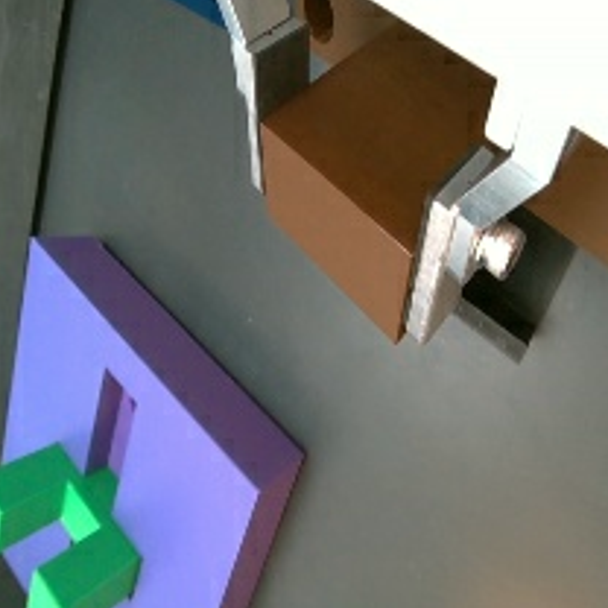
For this image, determine the depth of the point at (106, 469). (in m)
approximately 0.352 m
Answer this for the image: the point at (97, 42) closer to the camera than the point at (530, 179)? Write 1 for yes and 0 for no.
0
Report the depth value at the point at (241, 4). (in m)
approximately 0.139 m
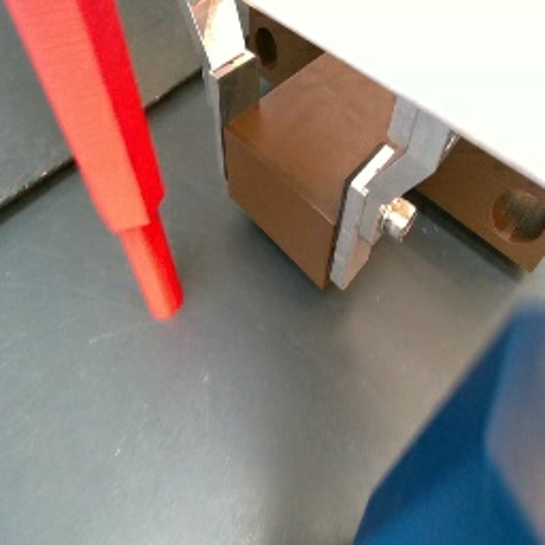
For this image, determine the depth of the point at (507, 233). (in m)
approximately 0.158 m
Report the depth value at the point at (450, 258). (in m)
approximately 0.158 m
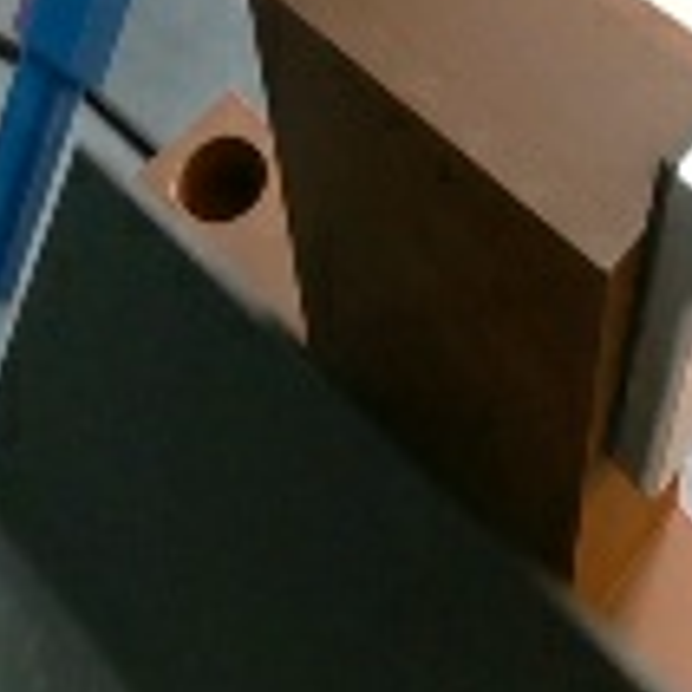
For this image, determine the depth of the point at (669, 55). (in m)
approximately 0.124 m
Report the depth value at the point at (597, 133). (in m)
approximately 0.117 m
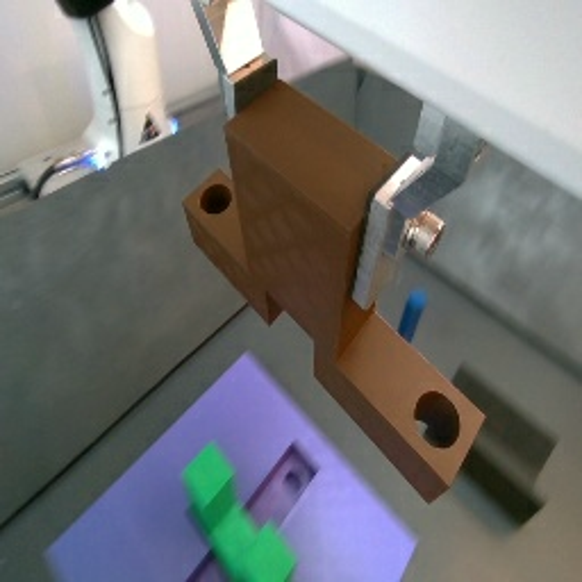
For this image, determine the depth of the point at (323, 67). (in m)
approximately 0.648 m
Report the depth value at the point at (346, 308). (in m)
approximately 0.145 m
